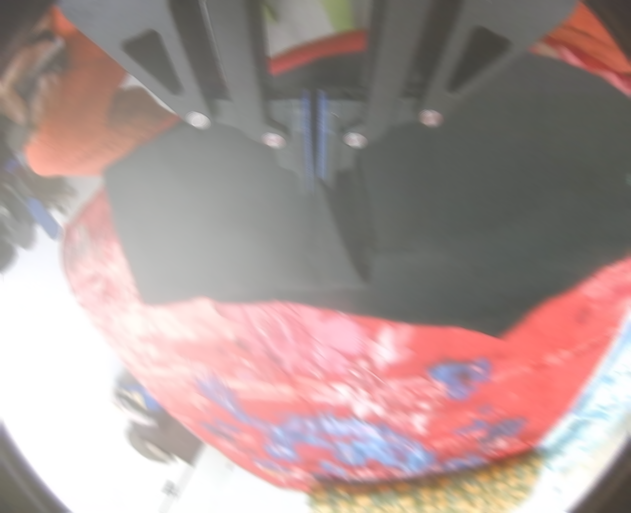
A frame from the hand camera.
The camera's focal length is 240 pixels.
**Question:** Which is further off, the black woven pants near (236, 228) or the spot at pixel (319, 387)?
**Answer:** the spot at pixel (319, 387)

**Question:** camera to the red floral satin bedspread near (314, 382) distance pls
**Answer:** It's 30.6 centimeters away.

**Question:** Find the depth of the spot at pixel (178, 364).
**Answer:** It's about 38.7 centimeters away.

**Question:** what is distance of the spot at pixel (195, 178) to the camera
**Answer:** Approximately 15.3 centimeters.

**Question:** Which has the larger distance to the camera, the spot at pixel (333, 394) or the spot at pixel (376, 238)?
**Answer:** My answer is the spot at pixel (333, 394).

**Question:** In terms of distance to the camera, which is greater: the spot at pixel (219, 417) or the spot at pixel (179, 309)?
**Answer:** Farther: the spot at pixel (219, 417)

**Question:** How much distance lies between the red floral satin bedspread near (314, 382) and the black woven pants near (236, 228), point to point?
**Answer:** The distance is about 25.0 centimeters.

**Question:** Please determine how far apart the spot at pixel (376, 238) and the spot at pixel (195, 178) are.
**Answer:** It's about 13.6 centimeters.

